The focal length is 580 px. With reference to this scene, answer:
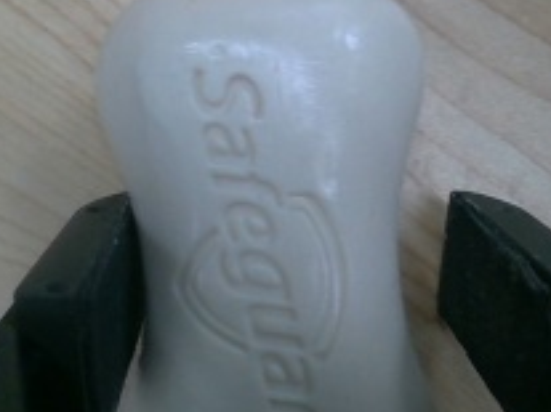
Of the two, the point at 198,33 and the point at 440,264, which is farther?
the point at 440,264

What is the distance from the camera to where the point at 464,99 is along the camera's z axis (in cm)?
10.9

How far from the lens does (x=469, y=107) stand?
0.359 feet

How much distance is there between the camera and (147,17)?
71 millimetres

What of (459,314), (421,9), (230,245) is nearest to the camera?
(230,245)

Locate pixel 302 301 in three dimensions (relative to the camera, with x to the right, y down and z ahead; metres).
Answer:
(0.003, 0.011, 0.068)

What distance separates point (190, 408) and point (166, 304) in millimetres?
13

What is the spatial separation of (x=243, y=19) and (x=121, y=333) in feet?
0.137

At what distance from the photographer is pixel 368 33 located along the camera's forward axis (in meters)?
0.071

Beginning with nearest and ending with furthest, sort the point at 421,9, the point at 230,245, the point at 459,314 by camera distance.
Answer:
the point at 230,245 → the point at 459,314 → the point at 421,9

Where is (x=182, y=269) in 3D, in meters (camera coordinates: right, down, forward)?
(-0.011, 0.008, 0.069)

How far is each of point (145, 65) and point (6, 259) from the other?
0.195 feet

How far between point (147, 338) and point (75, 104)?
0.178 ft

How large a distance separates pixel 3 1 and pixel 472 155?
9.4 centimetres

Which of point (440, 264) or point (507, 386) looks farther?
point (440, 264)

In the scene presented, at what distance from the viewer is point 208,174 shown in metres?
0.068

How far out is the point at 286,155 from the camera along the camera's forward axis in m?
0.068

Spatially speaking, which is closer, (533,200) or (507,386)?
(507,386)

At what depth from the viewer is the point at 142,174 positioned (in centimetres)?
7.2

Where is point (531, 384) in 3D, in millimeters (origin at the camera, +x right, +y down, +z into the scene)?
(32, 22, 73)

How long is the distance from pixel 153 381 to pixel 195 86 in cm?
3.7

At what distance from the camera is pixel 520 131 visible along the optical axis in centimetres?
10.9

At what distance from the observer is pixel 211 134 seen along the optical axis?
0.223ft
